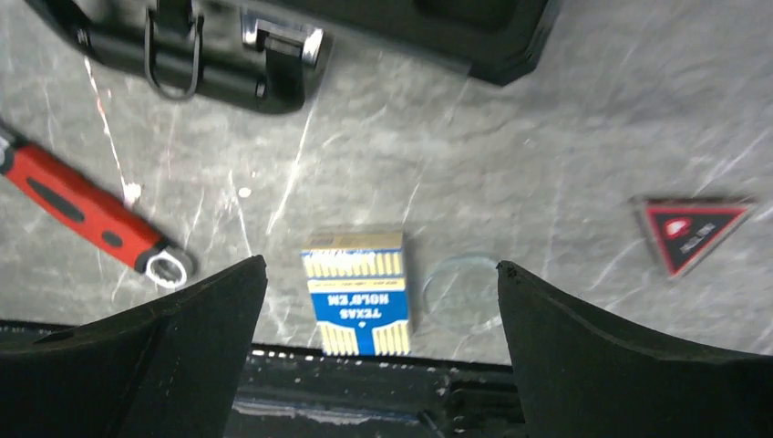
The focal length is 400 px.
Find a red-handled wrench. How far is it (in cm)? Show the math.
Location: (87, 209)
Edges: (74, 230), (101, 189)
Apparent size = √((101 − 74)² + (230 − 189)²) = 49 px
Physical size ≈ 3.4 cm
Depth = focal length × physical size / apparent size = 400 × 3.4 / 49 = 27.8 cm
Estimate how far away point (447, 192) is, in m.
0.249
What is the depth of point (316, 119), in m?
0.234
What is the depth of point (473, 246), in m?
0.264
